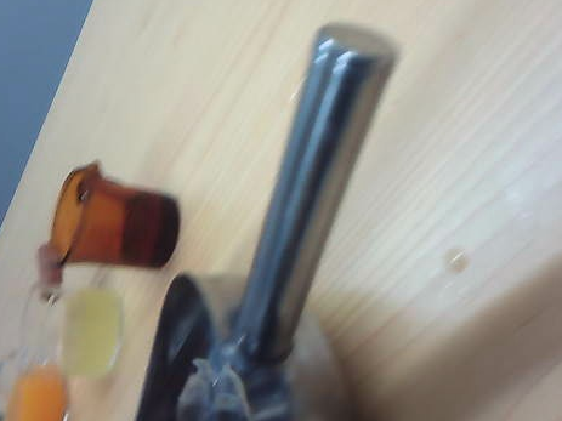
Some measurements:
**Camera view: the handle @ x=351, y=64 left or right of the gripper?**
Looks like right.

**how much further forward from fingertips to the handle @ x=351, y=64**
Roughly 4.5 cm ahead of the tips.

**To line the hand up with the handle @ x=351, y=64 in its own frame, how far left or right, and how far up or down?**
Move 2.5 cm right and 4.1 cm up.

